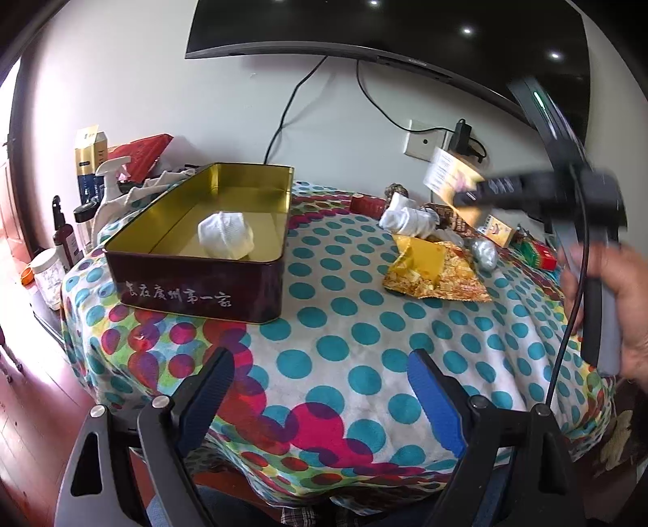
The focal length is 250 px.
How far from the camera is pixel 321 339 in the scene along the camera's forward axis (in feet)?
0.611

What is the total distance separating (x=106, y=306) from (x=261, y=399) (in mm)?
166

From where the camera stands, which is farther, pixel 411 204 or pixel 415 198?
pixel 415 198

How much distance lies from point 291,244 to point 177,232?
0.149 meters

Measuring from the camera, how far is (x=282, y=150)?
1.705 ft

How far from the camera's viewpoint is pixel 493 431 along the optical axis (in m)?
0.051

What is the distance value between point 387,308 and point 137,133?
818mm

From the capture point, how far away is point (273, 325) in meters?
0.190

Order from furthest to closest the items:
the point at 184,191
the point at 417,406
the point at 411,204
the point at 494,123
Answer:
1. the point at 494,123
2. the point at 411,204
3. the point at 184,191
4. the point at 417,406

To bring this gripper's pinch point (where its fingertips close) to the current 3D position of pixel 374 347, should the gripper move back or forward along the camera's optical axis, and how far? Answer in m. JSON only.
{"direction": "forward", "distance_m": 0.056}

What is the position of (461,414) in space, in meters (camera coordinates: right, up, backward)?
(0.045, -0.043, -0.062)

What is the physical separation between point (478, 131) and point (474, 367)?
527 mm

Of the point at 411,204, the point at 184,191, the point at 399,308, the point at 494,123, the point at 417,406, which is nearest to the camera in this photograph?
the point at 417,406

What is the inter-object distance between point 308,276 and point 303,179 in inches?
14.98

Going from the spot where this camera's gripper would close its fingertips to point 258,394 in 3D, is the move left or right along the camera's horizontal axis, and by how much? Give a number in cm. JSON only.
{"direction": "left", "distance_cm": 3.7}

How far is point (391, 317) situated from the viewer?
219 mm

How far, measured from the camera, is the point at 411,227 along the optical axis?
29.5cm

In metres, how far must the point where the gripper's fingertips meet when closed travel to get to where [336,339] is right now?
0.061

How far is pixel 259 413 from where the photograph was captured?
0.431ft

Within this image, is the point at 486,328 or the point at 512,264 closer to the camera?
the point at 486,328

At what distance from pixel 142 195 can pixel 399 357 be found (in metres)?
0.494

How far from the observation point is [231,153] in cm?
53.4

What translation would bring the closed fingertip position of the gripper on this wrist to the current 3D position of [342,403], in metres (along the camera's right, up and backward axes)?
(0.015, -0.044, -0.014)

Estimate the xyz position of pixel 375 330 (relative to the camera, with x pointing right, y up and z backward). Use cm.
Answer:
(4.7, -4.2, -20.2)

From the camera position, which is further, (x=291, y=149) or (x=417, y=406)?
(x=291, y=149)

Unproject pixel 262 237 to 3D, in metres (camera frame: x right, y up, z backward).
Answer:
(-0.070, 0.052, -0.301)

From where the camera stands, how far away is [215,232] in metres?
0.210
